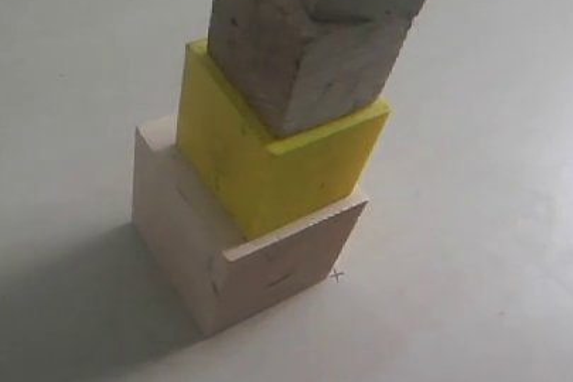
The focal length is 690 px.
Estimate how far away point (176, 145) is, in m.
0.312
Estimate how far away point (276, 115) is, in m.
0.248
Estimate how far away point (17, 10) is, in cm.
43.5
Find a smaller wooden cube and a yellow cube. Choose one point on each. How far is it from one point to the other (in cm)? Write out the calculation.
Smaller wooden cube: at (227, 278), depth: about 30.6 cm
Yellow cube: at (270, 181), depth: about 26.8 cm
Offset in the image plane: about 4.5 cm
Depth offset = 30.6 - 26.8 = 3.8 cm
Distance = sqrt(offset in the image plane^2 + depth offset^2) = sqrt(4.5^2 + 3.8^2) = 5.9 cm
